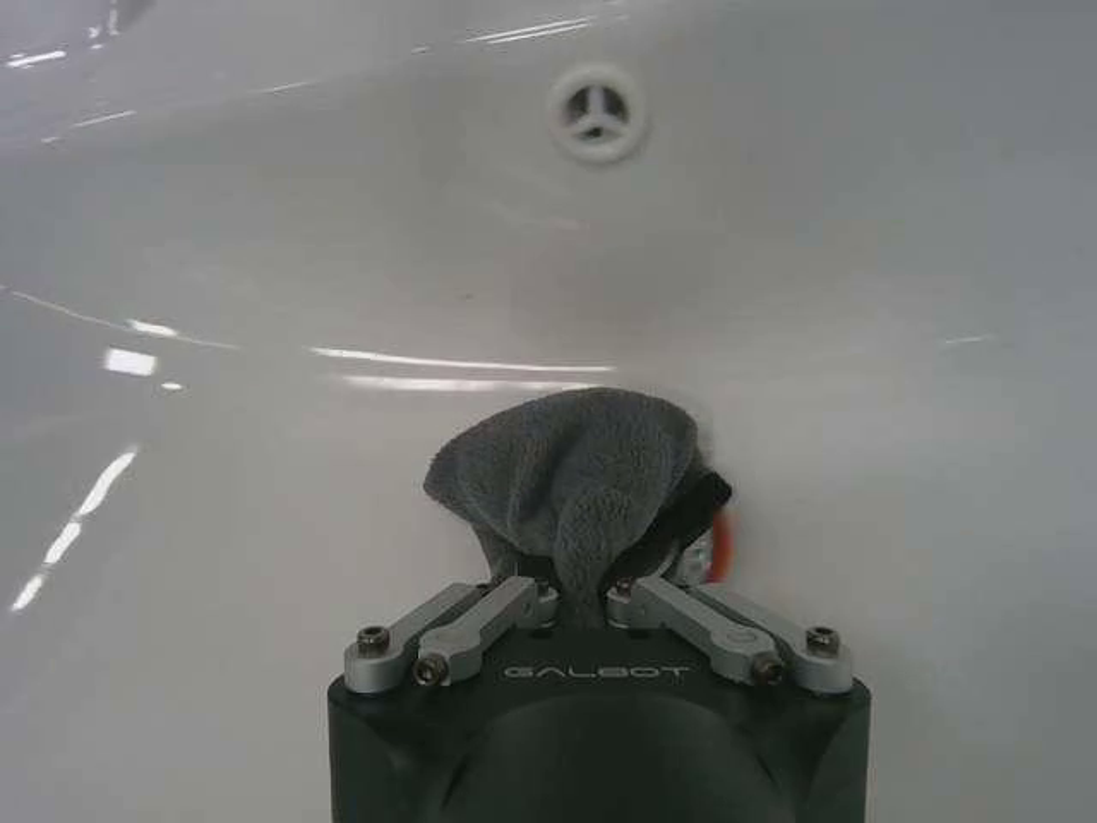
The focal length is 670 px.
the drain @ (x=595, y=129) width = 3.0 cm
